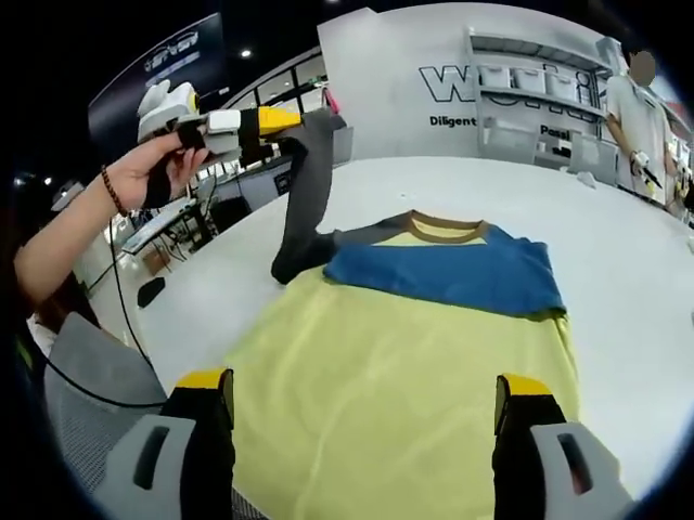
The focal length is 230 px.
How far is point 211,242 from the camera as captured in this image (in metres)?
0.562

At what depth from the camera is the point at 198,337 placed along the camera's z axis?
0.256m

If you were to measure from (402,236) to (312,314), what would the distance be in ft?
0.619

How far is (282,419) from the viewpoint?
156 millimetres

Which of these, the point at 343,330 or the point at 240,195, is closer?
the point at 343,330

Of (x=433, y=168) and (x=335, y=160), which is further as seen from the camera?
(x=335, y=160)

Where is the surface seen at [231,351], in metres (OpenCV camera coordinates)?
(-0.147, 0.092, 0.221)

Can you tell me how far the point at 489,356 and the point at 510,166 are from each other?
88.0 cm

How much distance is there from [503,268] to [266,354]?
0.970 feet

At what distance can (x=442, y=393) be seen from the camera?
6.08 inches

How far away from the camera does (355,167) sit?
958mm

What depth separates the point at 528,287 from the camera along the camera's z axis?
0.210m

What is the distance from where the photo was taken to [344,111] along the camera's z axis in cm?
229.6

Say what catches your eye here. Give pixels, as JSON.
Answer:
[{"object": "white desk", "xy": [640, 270]}]

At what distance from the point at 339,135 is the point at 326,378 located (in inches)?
93.34

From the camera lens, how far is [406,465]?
0.114 metres

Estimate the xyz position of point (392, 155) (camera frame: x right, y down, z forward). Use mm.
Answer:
(389, -1412, 2522)

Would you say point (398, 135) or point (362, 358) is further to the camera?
point (398, 135)
